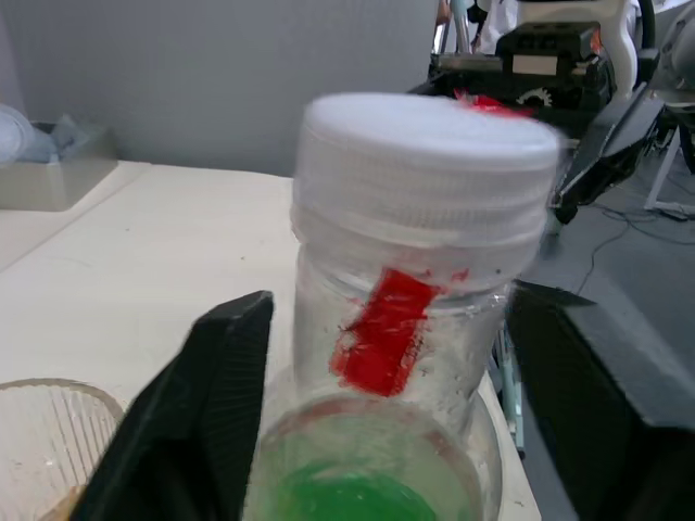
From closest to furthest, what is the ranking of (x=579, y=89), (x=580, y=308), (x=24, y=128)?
(x=580, y=308)
(x=579, y=89)
(x=24, y=128)

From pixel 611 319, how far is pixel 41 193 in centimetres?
53.3

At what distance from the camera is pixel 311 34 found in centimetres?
57.6

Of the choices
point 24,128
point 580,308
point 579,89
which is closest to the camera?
point 580,308

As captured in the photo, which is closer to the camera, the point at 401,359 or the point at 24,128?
the point at 401,359

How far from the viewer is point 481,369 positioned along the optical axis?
0.292 ft

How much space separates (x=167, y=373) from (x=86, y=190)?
21.19 inches

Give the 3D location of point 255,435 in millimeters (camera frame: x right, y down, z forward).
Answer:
(-18, 34, 82)

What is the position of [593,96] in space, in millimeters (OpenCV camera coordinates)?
(103, -68, 177)

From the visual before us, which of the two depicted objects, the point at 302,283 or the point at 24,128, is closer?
the point at 302,283

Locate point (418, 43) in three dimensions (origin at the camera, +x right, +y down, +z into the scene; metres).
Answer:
(0.096, -0.291, 0.574)

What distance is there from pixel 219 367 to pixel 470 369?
4.8 cm

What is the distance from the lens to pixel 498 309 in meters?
0.080

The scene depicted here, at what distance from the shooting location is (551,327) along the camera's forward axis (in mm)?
72

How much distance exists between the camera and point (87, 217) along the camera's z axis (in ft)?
1.508

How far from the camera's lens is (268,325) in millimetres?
96

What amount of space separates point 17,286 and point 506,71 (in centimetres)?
38.7

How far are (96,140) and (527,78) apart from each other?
54.8 centimetres

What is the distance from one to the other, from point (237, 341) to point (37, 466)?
0.143m

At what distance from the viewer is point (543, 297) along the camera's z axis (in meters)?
0.074

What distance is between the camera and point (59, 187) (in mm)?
452

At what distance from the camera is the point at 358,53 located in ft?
1.919

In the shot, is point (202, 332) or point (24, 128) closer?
point (202, 332)
